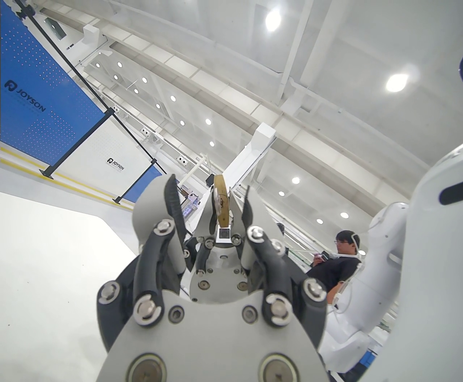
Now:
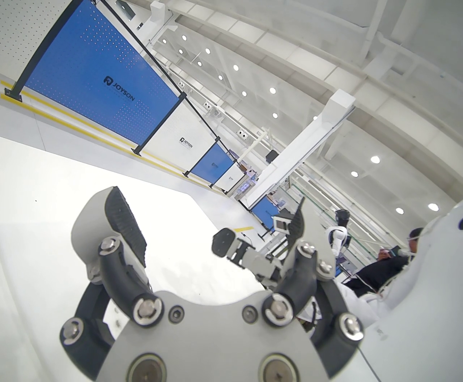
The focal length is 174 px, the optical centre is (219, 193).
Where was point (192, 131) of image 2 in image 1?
[123, 152]
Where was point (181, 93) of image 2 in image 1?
[108, 110]
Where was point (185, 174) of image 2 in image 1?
[116, 200]
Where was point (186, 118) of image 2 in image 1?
[116, 137]
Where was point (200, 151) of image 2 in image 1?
[134, 174]
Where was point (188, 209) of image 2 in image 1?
[92, 234]
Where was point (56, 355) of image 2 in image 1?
out of view
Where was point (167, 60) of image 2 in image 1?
[100, 84]
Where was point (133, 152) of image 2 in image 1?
[42, 174]
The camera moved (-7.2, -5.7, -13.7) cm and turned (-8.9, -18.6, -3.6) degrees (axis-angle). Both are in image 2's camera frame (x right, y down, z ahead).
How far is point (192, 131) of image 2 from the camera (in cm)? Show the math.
Same point in image 1: (123, 152)
Lens distortion: small
Corrected for the turn = (123, 152) rotated by (8.9, 18.6, 3.6) degrees = (188, 124)
Disparity in y = 124 - 131 = -7 px, too small to triangulate
Depth by eye ≈ 313.1 cm
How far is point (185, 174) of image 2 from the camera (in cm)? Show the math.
Same point in image 1: (116, 200)
Lens distortion: small
Corrected for the turn = (116, 200) rotated by (8.9, 18.6, 3.6) degrees = (182, 169)
Disparity in y = 169 - 174 = -5 px, too small to triangulate
Depth by eye ≈ 384.2 cm
